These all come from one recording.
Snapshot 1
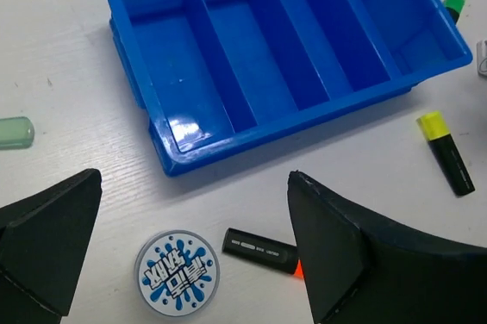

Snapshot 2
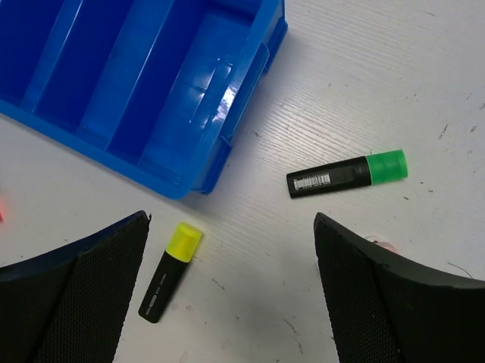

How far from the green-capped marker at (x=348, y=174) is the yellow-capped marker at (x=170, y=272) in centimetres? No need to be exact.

19cm.

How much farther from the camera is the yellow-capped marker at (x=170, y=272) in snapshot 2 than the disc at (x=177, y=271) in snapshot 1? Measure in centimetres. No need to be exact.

4cm.

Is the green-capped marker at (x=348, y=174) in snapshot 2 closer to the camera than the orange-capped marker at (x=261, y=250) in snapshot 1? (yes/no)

Yes.

